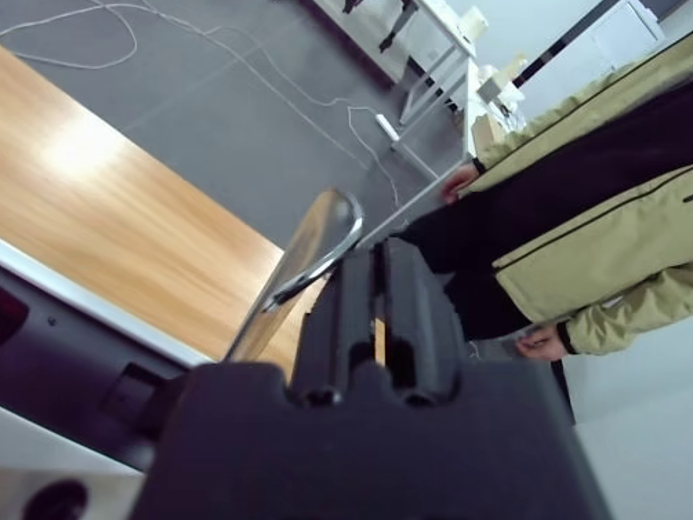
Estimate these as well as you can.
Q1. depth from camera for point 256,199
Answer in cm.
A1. 181.1

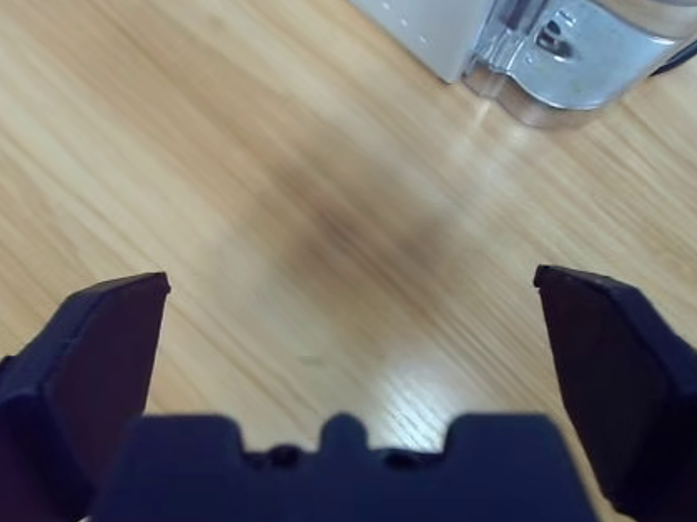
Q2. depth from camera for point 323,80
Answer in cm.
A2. 26.6

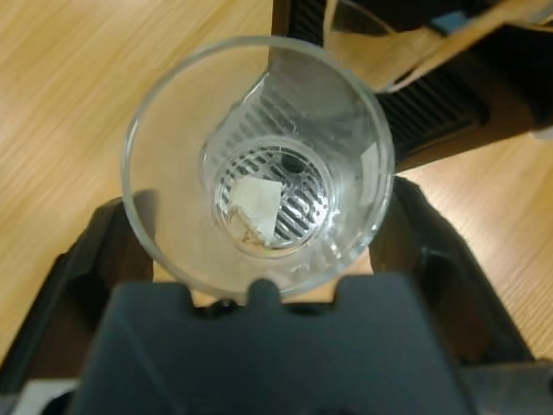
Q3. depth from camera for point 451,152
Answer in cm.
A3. 12.2

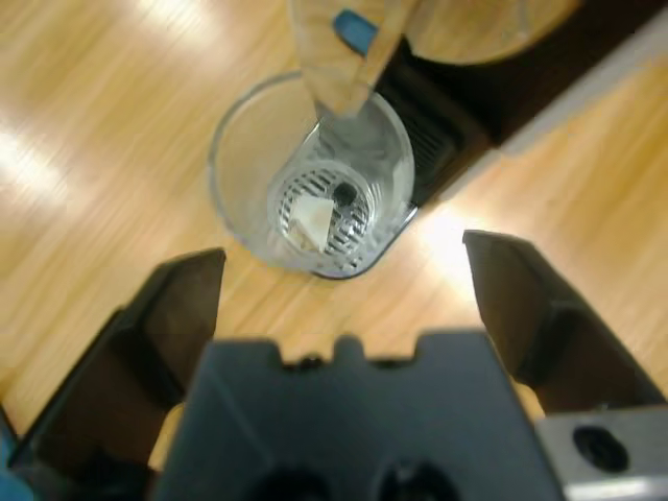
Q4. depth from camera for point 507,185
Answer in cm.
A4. 21.9

